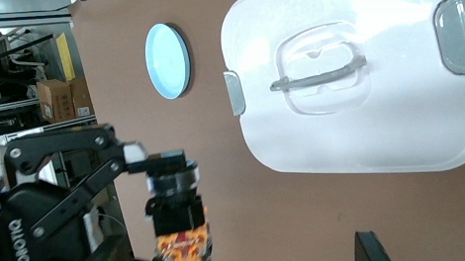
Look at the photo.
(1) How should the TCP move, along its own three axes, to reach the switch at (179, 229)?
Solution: 1.9 in to the left; 1.7 in down; 3.9 in forward
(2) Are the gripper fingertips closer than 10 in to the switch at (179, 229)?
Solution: Yep
